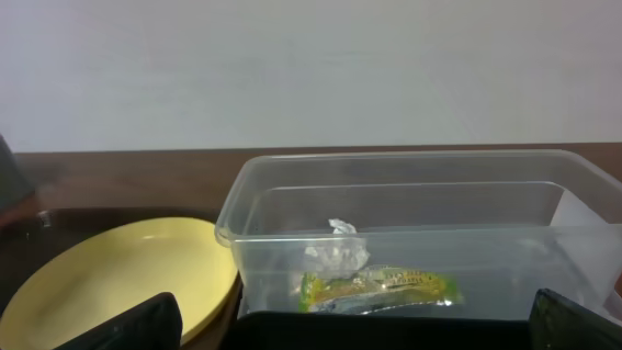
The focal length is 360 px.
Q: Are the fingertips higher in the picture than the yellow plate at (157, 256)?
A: No.
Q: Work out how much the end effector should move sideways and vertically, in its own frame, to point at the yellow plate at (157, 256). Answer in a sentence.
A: It's 200 millimeters left and 141 millimeters down in the gripper's frame.
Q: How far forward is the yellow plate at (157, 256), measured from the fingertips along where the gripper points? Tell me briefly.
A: 235 millimeters along the approach axis.
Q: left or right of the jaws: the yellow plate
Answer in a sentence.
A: Pretty sure it's left.
